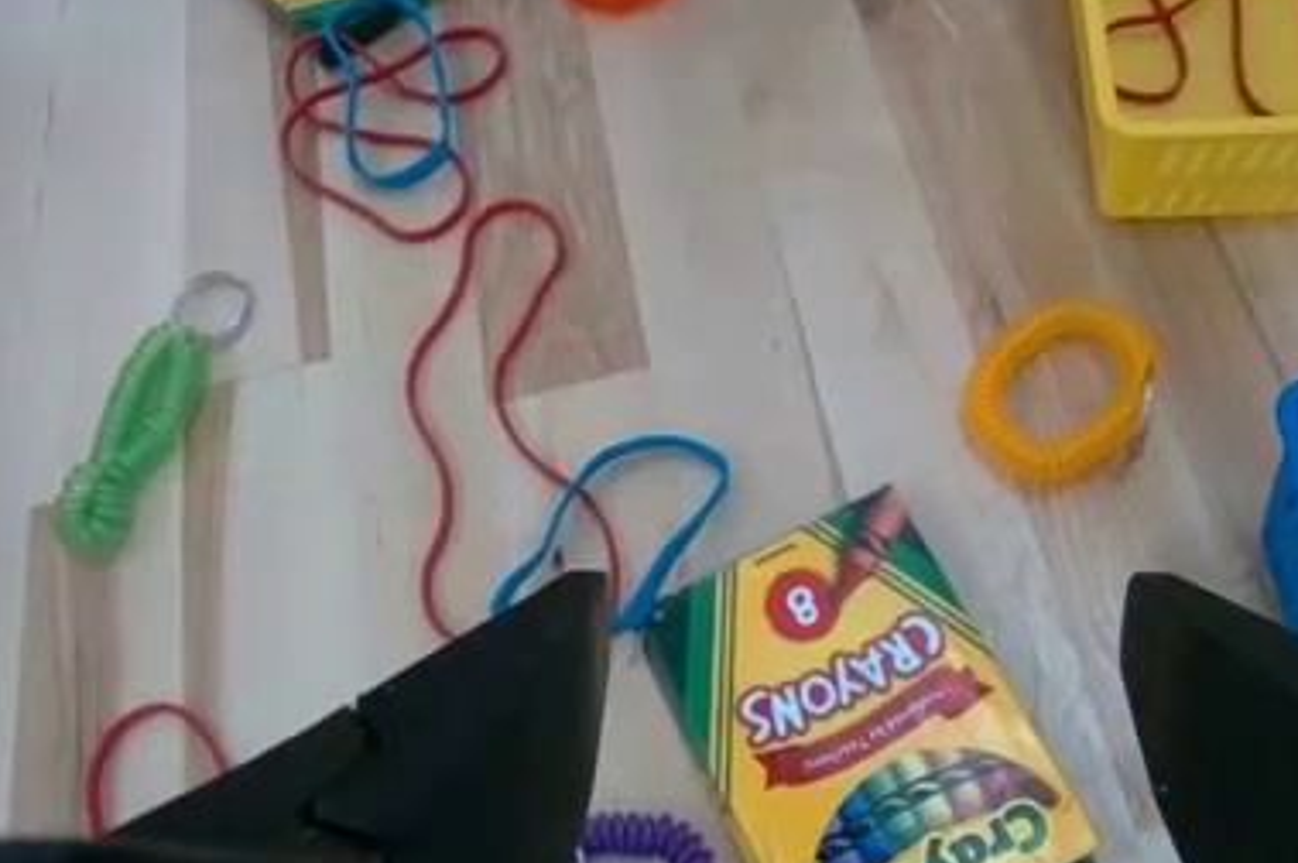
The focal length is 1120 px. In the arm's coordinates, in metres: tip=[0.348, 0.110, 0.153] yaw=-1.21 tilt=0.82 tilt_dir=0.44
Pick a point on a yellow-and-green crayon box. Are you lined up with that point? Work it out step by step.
Yellow-and-green crayon box: at (861, 748)
Going straight down, the gripper lands at: (867, 815)
Error right in the picture ≈ -0.001 m
Error up in the picture ≈ 0.014 m
Picture right, in the arm's axes = (cos(yaw), sin(yaw)) = (cos(-1.21), sin(-1.21)) = (0.353, -0.936)
Picture up, in the arm's axes = (-sin(yaw), cos(yaw)) = (0.936, 0.353)
Move = error right * picture right + error up * picture up = -0.001 * (0.353, -0.936) + 0.014 * (0.936, 0.353) = (0.013, 0.006) m
New position = tip + move = (0.348, 0.110) + (0.013, 0.006) = (0.361, 0.116) m
Length of the move = sqrt(0.013^2 + 0.006^2) = 0.014 m
Lined up (within 0.02 m)? 0.014 < 0.02, so yes
